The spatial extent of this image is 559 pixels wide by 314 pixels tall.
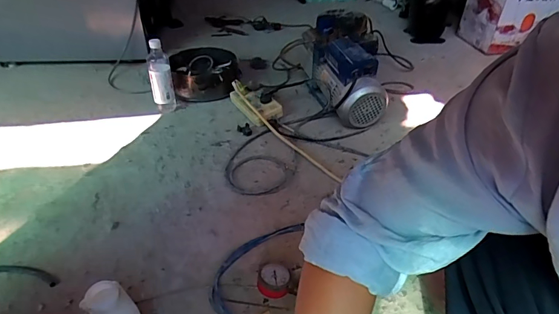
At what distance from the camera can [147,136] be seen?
1.068 meters

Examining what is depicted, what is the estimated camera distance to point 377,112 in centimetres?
108.9

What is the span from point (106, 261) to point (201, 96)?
0.607m

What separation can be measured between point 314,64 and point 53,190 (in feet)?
2.600

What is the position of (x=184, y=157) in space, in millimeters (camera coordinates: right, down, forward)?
(-250, 2, 1006)

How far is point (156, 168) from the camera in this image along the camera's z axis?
38.28 inches

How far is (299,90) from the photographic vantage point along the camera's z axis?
1298 millimetres

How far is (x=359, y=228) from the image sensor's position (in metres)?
0.340

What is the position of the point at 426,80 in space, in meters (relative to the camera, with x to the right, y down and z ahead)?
(0.515, -0.267, 1.331)

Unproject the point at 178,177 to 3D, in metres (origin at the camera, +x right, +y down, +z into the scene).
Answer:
(-0.255, 0.051, 0.958)

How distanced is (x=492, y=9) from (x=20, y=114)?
1645 millimetres

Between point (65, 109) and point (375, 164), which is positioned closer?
point (375, 164)

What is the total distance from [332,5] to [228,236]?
1.679 meters

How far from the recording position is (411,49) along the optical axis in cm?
157.6

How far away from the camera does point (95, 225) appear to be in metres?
0.822

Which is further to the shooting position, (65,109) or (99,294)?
(65,109)

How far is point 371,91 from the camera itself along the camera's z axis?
1041 mm

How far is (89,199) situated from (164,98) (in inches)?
15.37

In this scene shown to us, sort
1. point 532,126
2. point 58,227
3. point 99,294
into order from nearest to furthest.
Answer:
point 532,126
point 99,294
point 58,227

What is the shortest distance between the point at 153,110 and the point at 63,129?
0.262 m

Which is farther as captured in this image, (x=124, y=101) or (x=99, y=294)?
(x=124, y=101)

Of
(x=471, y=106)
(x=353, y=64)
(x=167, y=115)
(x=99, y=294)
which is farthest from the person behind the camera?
(x=167, y=115)

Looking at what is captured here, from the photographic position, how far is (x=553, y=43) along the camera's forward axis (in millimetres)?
210
